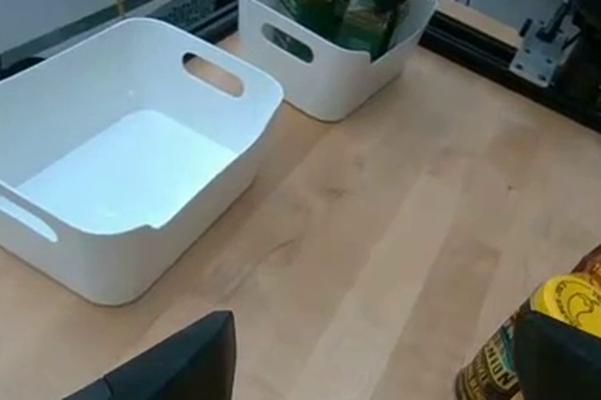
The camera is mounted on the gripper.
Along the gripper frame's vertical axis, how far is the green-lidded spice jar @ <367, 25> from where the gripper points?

Up: 8.4 cm.

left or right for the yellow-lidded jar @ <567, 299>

Right.

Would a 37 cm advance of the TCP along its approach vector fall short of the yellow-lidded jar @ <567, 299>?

No.

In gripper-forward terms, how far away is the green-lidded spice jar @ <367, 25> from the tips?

43.9 cm.

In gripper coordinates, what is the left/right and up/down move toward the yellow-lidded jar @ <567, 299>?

Right: 11.9 cm, down: 6.5 cm.

